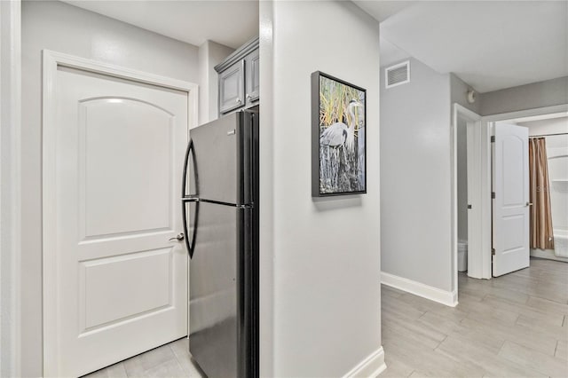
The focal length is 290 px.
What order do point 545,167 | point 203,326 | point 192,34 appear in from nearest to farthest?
point 203,326 < point 192,34 < point 545,167

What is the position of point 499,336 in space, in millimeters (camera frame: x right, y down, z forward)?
(1801, 1236, 2387)

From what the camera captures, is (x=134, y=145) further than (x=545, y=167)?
No

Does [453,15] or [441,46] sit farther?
[441,46]

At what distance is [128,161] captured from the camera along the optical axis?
210cm

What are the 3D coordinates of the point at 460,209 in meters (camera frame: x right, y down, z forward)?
(2.87, 0.34, 4.65)

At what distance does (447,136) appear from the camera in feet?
9.77

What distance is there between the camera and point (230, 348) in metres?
1.58

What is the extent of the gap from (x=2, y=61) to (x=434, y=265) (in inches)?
139

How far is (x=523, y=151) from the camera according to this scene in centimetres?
413

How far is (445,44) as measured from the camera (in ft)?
8.18

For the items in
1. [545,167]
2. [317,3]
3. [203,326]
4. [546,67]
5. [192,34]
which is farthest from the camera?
[545,167]

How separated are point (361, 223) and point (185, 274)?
1514mm

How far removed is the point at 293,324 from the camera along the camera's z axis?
4.75 ft

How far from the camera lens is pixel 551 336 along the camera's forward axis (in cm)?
238

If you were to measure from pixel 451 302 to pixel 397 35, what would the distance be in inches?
105

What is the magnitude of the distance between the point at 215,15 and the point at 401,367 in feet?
9.16

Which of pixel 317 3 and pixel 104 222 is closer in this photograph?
pixel 317 3

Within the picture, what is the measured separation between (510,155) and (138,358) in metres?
4.89

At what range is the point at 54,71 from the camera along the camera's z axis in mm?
1790

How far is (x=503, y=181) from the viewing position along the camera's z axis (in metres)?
3.82

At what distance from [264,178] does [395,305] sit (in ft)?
7.80

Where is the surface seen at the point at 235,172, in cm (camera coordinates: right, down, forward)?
(-26, -9, 153)
